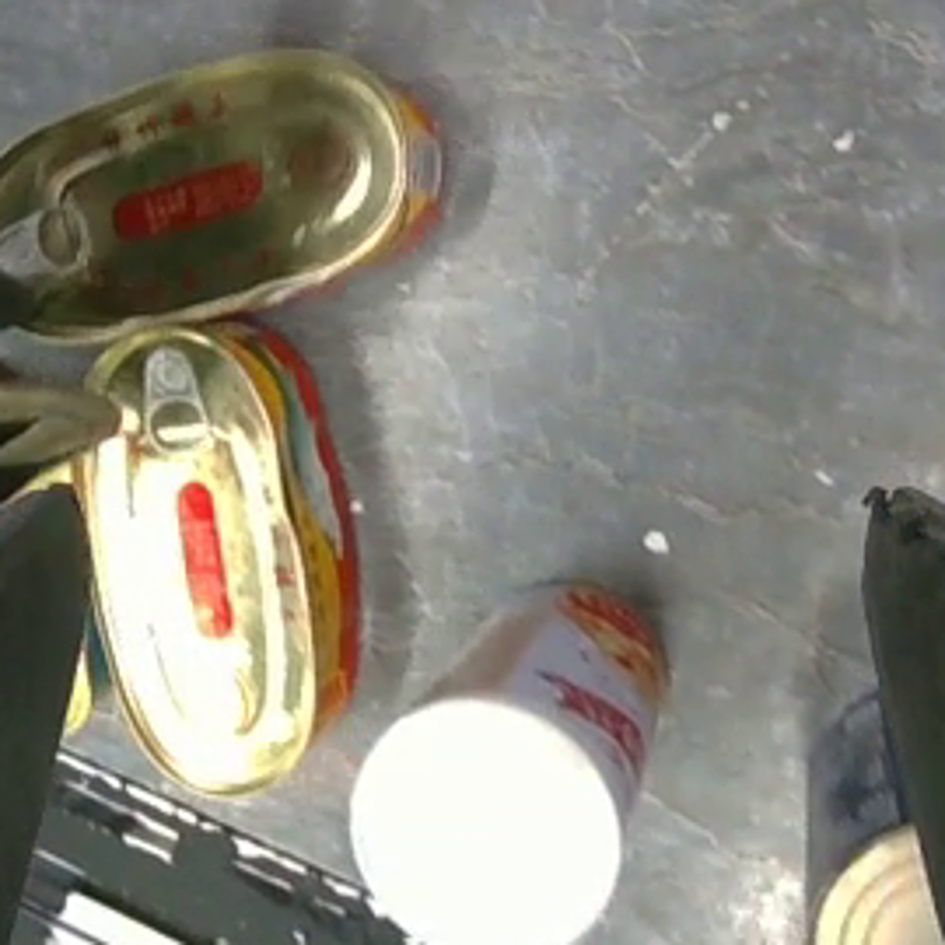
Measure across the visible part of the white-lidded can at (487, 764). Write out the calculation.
Physical size: about 6.1 cm
Opposite edges: (382, 737), (633, 801)
Apparent size = sqrt((633 - 382)^2 + (801 - 737)^2) = 259 px
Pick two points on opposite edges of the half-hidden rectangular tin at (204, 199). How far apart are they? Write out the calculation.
Physical size: about 7.3 cm
Opposite edges: (164, 78), (242, 310)
Apparent size = sqrt((242 - 164)^2 + (310 - 78)^2) = 245 px
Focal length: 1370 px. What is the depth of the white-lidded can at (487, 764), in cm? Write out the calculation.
Distance = focal length * physical size / apparent size = 1370 * 6.1 / 259 = 32.3 cm
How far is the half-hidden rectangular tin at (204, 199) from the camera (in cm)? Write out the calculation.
Distance = focal length * physical size / apparent size = 1370 * 7.3 / 245 = 40.8 cm
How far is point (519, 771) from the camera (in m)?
0.32
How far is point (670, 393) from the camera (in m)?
0.42
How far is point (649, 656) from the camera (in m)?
0.41
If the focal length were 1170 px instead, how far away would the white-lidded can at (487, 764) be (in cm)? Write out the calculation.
Distance = focal length * physical size / apparent size = 1170 * 6.1 / 259 = 27.6 cm
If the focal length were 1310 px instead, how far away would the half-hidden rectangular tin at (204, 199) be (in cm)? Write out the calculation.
Distance = focal length * physical size / apparent size = 1310 * 7.3 / 245 = 39.0 cm
